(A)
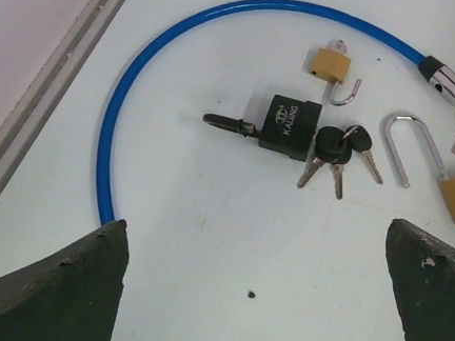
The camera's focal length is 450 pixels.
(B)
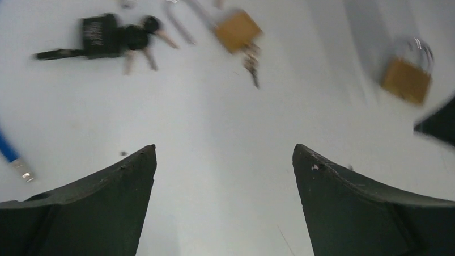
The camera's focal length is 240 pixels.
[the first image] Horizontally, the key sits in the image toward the right.
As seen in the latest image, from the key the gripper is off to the right.
